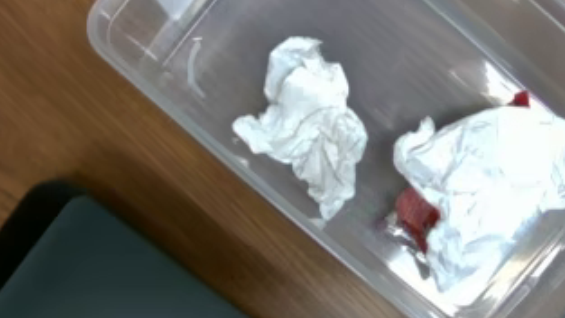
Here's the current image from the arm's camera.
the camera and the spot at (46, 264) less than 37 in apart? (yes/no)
Yes
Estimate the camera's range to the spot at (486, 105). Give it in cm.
About 41.0 cm
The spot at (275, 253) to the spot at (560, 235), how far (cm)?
About 20.5 cm
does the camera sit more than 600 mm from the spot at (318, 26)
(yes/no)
No
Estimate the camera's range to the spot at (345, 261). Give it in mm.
About 351 mm
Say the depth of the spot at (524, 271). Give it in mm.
About 399 mm
